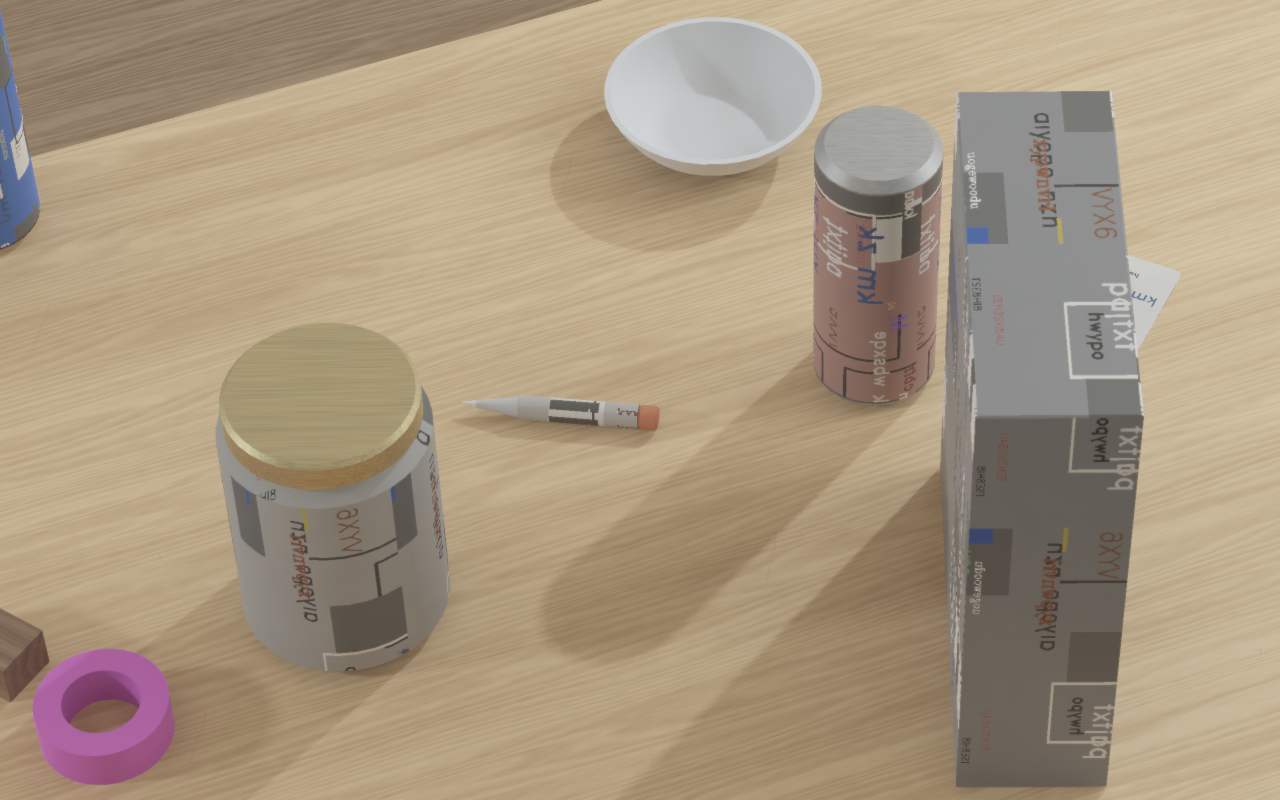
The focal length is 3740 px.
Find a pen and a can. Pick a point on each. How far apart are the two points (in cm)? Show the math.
Pen: at (574, 411), depth ≈ 160.8 cm
Can: at (876, 254), depth ≈ 154.5 cm
Difference in the image plane ≈ 14.2 cm
Depth difference = 160.8 - 154.5 = 6.3 cm
Straight-line distance = √(difference in the image plane² + depth difference²) = √(14.2² + 6.3²) = 15.5 cm
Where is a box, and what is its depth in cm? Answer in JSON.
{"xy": [1037, 437], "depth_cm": 132.5}
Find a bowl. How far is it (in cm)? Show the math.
Pixel: (713, 94)
Edges: (604, 96), (820, 96)
Span in the image = 820 - 604 = 216 px
Actual span ≈ 9.9 cm
Distance = focal length · actual span / span in the image = 3740 · 9.9 / 216 = 171.4 cm
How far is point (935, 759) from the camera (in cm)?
148.7
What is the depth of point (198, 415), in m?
1.625
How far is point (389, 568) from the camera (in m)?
1.483
